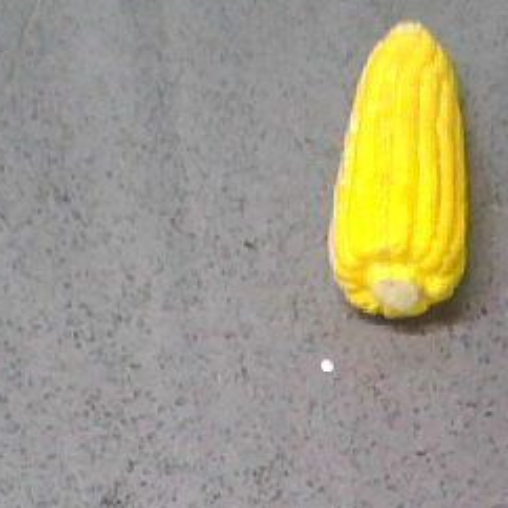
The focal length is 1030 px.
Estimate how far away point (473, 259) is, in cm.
41.8
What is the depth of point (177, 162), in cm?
46.1
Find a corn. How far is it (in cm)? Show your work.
Pixel: (397, 215)
Edges: (342, 167), (465, 173)
Size in the image = √((465 - 342)² + (173 - 167)²) = 123 px
Real size ≈ 4.8 cm
Depth = focal length · real size / size in the image = 1030 · 4.8 / 123 = 40.2 cm
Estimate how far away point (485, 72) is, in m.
0.508
